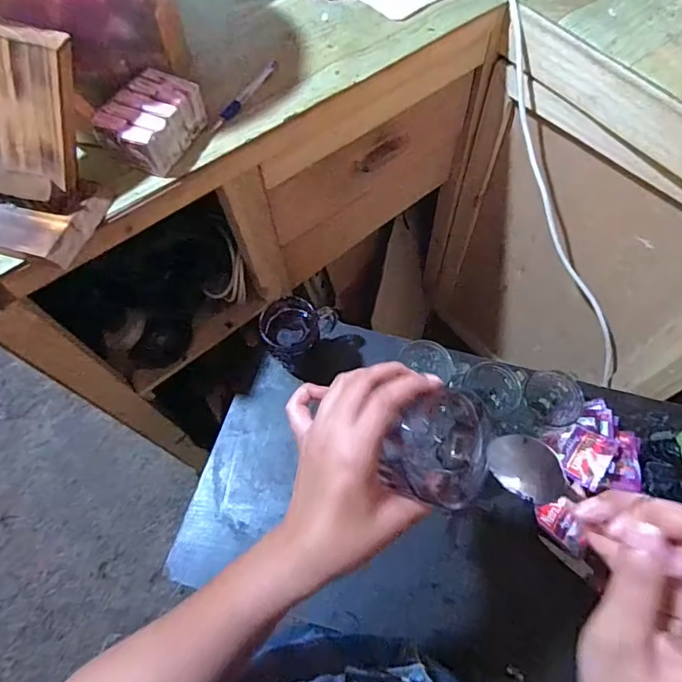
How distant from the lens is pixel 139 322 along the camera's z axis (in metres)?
0.817

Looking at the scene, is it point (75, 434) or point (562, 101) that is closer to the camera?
point (562, 101)

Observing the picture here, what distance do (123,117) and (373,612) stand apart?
2.106ft

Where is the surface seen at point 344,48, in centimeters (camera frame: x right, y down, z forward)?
(0.7, -38.8, 62.0)

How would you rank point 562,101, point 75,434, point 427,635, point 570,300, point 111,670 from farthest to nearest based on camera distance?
1. point 75,434
2. point 570,300
3. point 562,101
4. point 427,635
5. point 111,670

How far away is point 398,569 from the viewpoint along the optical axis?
651 millimetres

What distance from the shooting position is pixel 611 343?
0.934 meters

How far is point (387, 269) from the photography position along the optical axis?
3.412 feet

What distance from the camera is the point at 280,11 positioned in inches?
25.93

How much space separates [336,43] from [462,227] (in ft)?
1.802

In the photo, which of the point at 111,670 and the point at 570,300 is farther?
the point at 570,300

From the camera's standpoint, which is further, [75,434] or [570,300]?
[75,434]

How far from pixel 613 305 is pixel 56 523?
1.523m

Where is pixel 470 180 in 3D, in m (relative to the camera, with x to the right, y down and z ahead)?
(0.267, -0.329, 0.954)

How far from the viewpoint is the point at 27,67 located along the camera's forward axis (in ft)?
1.461

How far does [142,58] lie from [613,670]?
2.141ft

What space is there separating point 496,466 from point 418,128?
2.021 ft

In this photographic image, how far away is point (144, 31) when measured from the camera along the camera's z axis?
1.718 ft

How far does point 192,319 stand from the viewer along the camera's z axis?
2.794 ft

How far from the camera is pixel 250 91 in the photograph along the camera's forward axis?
0.588m

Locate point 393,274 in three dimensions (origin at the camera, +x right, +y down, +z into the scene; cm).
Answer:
(12.4, -15.3, 109.1)

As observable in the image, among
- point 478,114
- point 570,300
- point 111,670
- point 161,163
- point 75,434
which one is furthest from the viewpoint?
point 75,434

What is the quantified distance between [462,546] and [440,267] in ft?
2.548
